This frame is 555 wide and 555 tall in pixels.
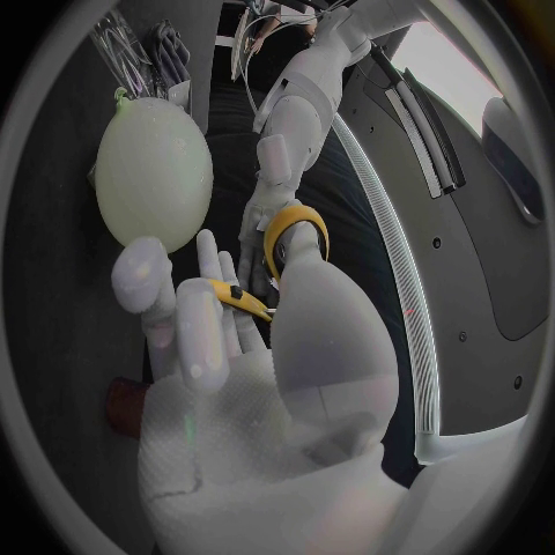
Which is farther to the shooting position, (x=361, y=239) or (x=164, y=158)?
(x=361, y=239)

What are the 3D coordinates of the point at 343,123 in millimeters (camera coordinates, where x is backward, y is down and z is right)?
(-1810, -1894, 1091)

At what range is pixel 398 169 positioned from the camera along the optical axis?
1.130 m

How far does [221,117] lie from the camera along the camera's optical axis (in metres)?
1.178

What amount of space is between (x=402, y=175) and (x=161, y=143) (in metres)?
1.833

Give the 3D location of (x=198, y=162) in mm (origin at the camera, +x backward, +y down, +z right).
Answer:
(-144, -102, -83)

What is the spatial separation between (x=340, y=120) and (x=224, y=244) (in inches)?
100.90

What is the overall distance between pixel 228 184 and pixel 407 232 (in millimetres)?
1515

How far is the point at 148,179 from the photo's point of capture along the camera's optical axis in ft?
0.342

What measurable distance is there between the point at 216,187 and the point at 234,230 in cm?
27.2

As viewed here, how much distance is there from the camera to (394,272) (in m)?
1.188

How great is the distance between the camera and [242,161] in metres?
1.008

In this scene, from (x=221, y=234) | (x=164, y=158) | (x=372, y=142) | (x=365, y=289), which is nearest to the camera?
(x=164, y=158)

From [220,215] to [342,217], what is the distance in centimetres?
96.7

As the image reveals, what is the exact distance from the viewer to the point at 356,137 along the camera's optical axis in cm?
160.8

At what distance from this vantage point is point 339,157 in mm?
1643

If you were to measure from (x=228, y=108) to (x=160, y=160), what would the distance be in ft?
6.150

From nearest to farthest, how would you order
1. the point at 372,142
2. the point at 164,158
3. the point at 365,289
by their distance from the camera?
1. the point at 164,158
2. the point at 365,289
3. the point at 372,142

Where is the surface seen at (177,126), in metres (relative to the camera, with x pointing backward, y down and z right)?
(-0.112, -0.122, -0.096)

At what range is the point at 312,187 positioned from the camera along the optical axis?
1185mm

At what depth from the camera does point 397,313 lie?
1.053 metres

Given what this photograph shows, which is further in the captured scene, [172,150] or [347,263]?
[347,263]
